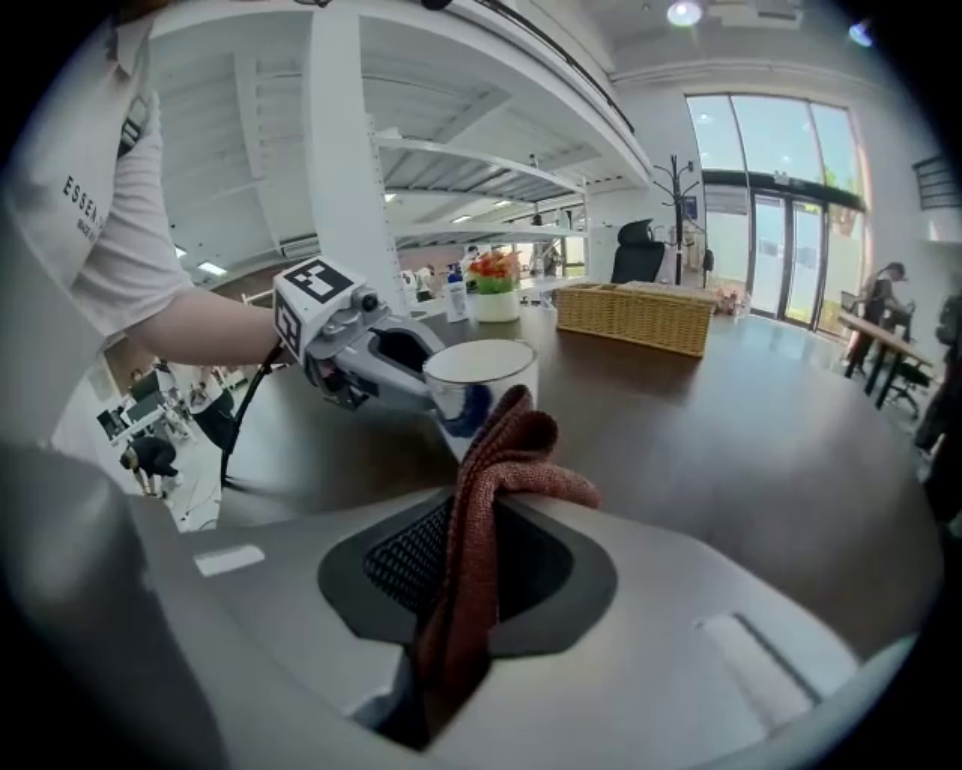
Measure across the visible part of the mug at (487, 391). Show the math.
Physical size ≈ 6.4 cm
Edge pixels: (437, 408), (537, 376)
Size in the image = √((537 − 437)² + (408 − 376)²) = 105 px
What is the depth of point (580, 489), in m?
0.105
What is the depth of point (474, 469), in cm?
9.7
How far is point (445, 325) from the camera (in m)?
0.648
